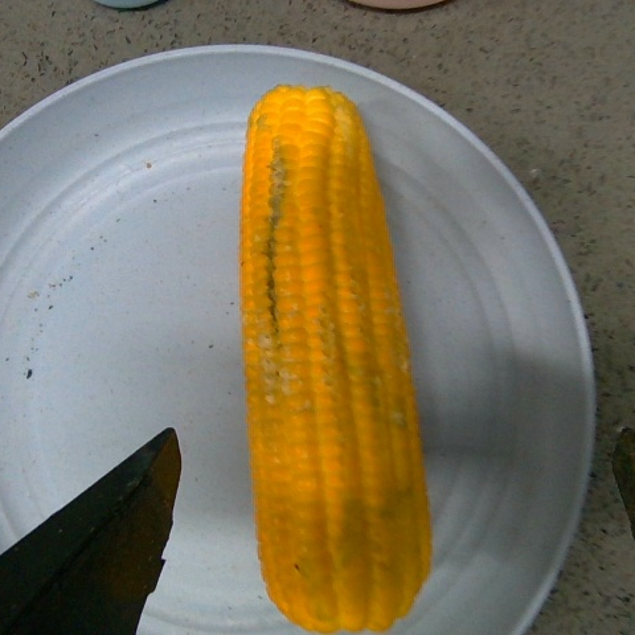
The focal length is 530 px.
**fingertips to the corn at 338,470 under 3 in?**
yes

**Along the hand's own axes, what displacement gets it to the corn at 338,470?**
0.4 in to the left; 1.0 in down; 0.7 in forward

